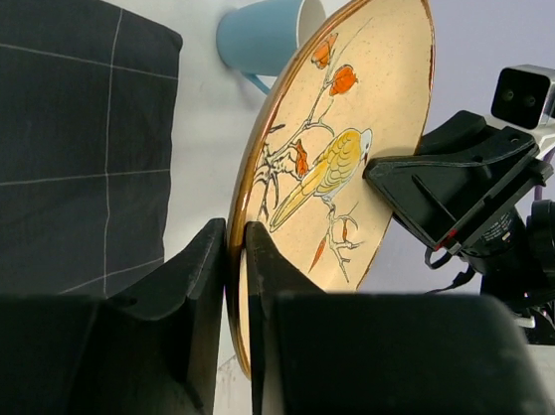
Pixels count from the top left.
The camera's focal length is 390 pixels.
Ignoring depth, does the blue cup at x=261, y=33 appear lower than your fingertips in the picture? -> no
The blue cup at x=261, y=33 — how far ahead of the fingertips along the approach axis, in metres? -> 0.279m
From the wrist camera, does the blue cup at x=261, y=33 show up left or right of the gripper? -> right
